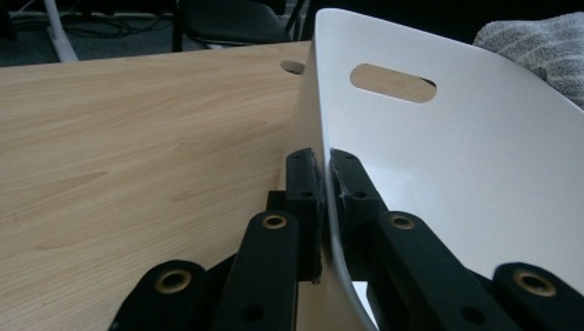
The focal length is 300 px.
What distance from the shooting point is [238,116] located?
14.01 inches

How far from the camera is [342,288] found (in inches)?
2.79

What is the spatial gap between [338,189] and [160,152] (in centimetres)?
24.3

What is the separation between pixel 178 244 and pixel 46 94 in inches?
9.09

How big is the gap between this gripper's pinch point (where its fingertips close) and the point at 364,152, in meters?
0.204

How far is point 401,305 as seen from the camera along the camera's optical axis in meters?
0.062

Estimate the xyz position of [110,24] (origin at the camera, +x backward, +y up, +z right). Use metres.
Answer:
(-1.751, 0.837, -1.069)

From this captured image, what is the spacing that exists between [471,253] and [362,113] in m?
0.154

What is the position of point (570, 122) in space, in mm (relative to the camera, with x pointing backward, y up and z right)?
(-213, 32, 200)

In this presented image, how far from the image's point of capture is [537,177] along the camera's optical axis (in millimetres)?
227

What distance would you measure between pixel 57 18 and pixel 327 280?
1.854 m

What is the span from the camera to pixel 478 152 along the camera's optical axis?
0.899 feet

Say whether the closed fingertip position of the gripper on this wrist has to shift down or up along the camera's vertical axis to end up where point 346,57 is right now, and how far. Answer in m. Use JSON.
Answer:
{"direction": "up", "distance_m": 0.098}

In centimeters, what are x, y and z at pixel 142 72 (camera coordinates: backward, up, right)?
(-37.6, 11.8, -18.9)

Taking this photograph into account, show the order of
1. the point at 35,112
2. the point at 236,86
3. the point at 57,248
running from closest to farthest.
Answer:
the point at 57,248 < the point at 35,112 < the point at 236,86

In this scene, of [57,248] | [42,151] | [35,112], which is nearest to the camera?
[57,248]

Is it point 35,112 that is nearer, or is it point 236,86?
point 35,112

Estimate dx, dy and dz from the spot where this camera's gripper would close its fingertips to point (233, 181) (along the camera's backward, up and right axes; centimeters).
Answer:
(-16.5, -0.7, -6.4)

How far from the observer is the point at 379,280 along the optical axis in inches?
2.83

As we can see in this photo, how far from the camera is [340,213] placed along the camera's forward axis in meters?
0.081

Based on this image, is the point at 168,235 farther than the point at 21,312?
Yes

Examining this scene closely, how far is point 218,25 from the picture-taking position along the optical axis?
984mm

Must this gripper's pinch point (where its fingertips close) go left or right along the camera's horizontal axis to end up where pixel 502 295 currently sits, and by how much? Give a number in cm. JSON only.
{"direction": "right", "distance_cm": 3.0}

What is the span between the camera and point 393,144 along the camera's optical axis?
302 mm

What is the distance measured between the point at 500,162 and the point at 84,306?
328 millimetres

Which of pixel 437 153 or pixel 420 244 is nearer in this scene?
pixel 420 244

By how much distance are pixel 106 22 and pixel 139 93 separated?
1841 mm
